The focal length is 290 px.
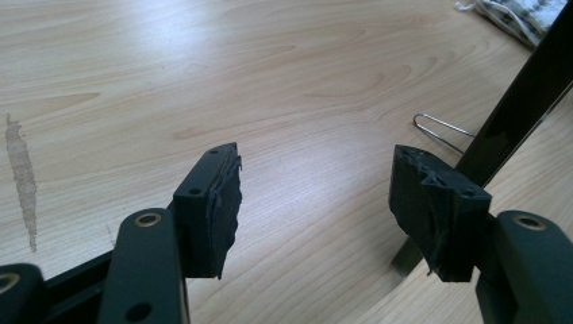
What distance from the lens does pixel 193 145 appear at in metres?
0.209

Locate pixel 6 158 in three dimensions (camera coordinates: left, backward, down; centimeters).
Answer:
(16.6, -17.2, -0.2)

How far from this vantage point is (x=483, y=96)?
0.329 meters

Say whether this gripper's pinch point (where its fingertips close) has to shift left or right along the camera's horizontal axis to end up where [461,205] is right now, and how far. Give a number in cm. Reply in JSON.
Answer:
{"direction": "right", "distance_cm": 3.3}

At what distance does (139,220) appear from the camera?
71 mm

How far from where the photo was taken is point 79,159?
0.601ft

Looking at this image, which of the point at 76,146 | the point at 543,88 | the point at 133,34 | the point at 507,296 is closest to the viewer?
the point at 507,296

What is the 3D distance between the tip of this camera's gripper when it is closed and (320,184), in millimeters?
108

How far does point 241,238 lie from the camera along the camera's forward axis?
186 millimetres

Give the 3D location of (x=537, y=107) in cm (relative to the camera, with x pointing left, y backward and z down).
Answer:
(-7.7, -9.0, -1.7)

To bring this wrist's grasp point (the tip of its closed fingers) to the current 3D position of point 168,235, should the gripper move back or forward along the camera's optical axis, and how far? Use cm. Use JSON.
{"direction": "back", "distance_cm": 4.8}

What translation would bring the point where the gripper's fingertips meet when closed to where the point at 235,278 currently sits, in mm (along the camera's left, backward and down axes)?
(40, -60, 62)

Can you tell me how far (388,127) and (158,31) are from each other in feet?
0.719

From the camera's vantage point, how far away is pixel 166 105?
8.60 inches

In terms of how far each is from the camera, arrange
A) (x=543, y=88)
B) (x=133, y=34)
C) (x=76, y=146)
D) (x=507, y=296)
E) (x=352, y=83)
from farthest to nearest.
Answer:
(x=352, y=83) > (x=133, y=34) > (x=76, y=146) > (x=543, y=88) > (x=507, y=296)

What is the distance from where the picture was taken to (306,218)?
20.4cm

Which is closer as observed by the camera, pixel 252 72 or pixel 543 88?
pixel 543 88

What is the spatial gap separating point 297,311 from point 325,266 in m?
0.032

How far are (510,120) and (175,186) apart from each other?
0.177m

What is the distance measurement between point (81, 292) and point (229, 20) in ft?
0.901

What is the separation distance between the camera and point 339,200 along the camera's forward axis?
217 millimetres

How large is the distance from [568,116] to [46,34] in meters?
0.541

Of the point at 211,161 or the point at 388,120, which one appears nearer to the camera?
the point at 211,161

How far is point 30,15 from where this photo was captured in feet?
0.741

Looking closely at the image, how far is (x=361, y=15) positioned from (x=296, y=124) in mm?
194

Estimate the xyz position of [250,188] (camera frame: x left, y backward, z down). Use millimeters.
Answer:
(25, -204, 18)

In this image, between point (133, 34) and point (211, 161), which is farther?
point (133, 34)
